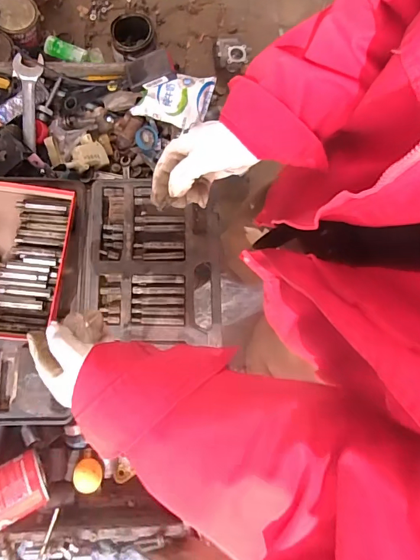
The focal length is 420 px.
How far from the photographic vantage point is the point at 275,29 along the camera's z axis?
141.5 centimetres

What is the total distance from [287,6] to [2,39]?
1045 millimetres

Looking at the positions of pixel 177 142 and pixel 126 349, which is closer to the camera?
pixel 126 349

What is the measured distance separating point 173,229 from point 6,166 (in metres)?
0.278

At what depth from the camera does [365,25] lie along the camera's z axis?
365 millimetres

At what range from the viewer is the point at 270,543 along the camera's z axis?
373 mm

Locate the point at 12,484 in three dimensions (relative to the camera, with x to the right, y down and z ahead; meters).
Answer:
(-0.255, 0.244, 0.570)

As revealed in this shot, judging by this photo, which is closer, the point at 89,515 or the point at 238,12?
the point at 89,515

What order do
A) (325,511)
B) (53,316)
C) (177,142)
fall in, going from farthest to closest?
1. (53,316)
2. (177,142)
3. (325,511)

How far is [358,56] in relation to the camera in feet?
1.259

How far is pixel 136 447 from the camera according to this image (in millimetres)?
376

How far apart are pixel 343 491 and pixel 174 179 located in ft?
0.966

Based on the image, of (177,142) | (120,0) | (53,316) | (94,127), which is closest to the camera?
(177,142)

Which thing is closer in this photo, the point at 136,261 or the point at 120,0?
the point at 136,261

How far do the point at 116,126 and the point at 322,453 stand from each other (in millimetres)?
531

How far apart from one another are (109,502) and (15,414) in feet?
0.648

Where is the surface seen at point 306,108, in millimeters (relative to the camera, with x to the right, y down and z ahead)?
(97, -178, 412)

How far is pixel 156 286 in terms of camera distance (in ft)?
1.984

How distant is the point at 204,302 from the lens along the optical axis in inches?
49.99

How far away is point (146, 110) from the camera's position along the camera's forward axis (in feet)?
2.079

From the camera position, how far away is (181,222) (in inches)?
23.92

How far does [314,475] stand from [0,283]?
43.4 cm

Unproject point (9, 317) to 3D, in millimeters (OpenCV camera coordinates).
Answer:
(-279, 46, 566)
